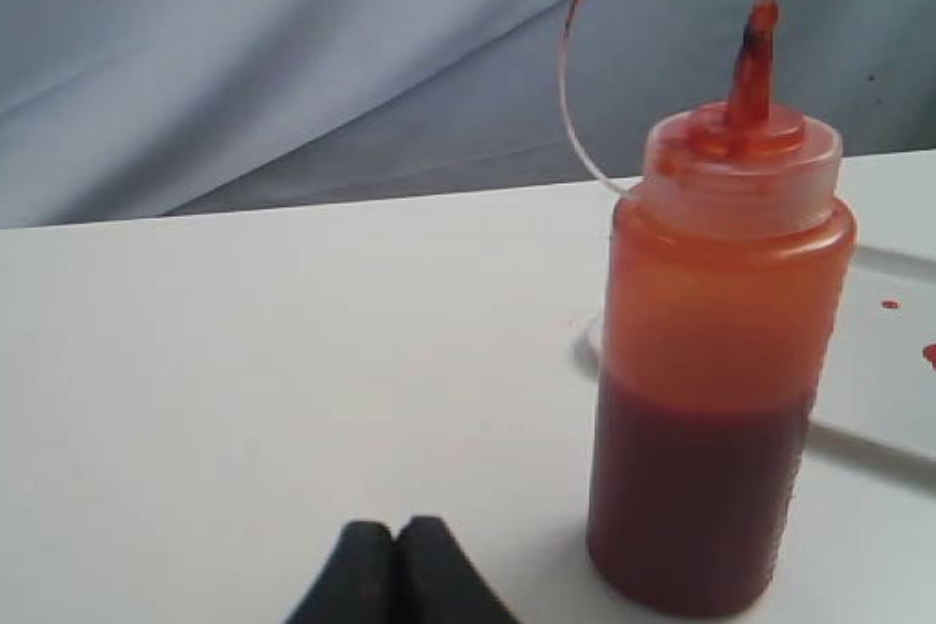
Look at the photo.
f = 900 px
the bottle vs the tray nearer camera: the bottle
